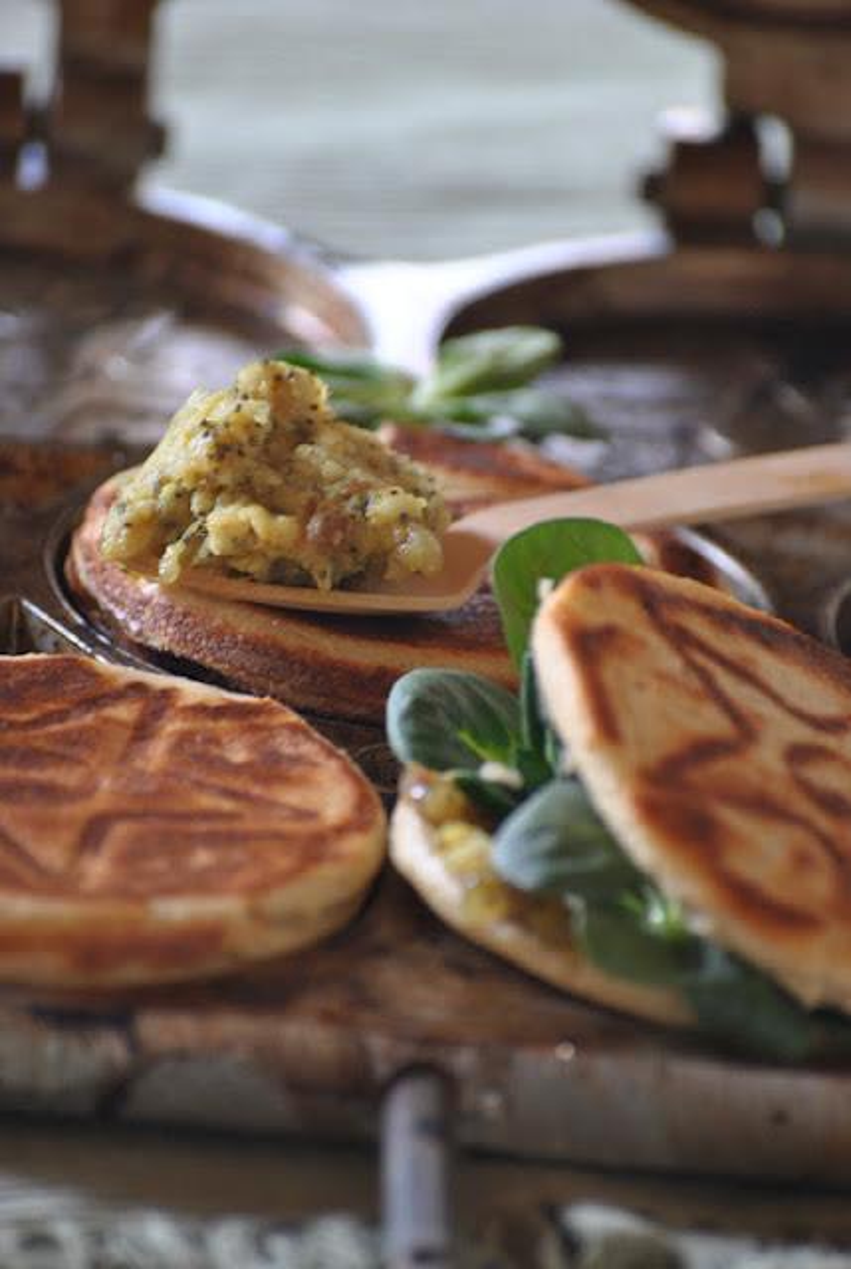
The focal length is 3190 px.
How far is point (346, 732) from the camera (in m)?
0.49
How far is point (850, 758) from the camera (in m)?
0.45
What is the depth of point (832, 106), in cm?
78.2
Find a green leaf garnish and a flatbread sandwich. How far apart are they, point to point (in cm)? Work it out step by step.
Green leaf garnish: at (455, 385), depth ≈ 62.0 cm
Flatbread sandwich: at (292, 637), depth ≈ 49.2 cm
Offset across the image ≈ 5.5 cm
Depth offset = 62.0 - 49.2 = 12.8 cm
Total distance = √(offset across the image² + depth offset²) = √(5.5² + 12.8²) = 13.9 cm
